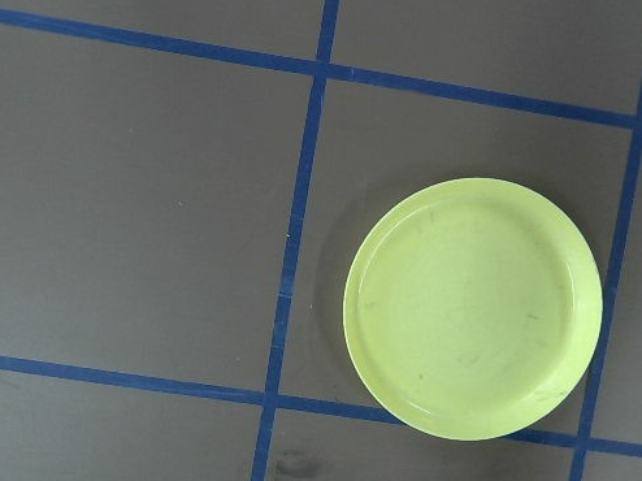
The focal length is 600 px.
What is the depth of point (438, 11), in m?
0.419
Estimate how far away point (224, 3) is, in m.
0.412
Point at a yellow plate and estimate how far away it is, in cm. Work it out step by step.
Location: (473, 302)
Endpoints: (472, 178), (472, 438)
Apparent span = 438 - 178 = 260 px
Actual span ≈ 18.5 cm
Distance = focal length · actual span / apparent span = 600 · 18.5 / 260 = 42.7 cm
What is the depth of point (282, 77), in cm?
41.8
